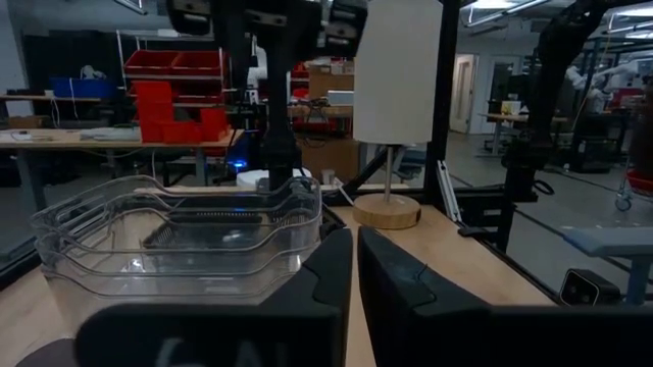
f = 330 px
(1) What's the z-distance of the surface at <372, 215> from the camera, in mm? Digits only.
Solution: 682
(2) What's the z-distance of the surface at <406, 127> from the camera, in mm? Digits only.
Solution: 655
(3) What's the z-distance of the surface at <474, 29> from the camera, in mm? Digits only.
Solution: 4916
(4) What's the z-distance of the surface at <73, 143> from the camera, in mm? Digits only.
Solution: 2309
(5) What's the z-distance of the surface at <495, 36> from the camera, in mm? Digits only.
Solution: 4912
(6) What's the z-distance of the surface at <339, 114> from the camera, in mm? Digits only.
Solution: 2556
